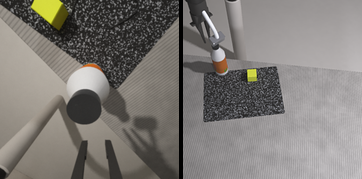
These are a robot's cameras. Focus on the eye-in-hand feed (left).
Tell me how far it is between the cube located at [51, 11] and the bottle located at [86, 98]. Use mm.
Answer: 189 mm
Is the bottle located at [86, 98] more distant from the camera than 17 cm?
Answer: no
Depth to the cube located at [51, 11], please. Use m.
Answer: 0.173 m
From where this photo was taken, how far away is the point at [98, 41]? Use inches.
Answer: 8.6 in
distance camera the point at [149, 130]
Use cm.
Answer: 29.6 cm
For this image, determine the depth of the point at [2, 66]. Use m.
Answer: 0.878 m
